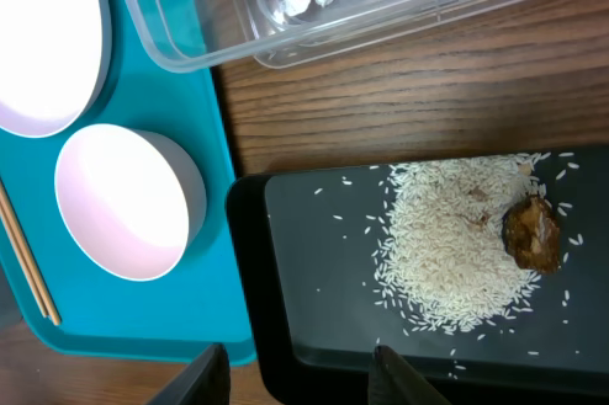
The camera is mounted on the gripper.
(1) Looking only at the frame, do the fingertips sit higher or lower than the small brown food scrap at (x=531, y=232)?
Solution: lower
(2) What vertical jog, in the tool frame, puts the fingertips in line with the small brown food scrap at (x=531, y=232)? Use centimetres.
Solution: 2.9 centimetres down
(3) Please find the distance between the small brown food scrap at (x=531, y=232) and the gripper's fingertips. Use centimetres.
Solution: ~19.0 centimetres
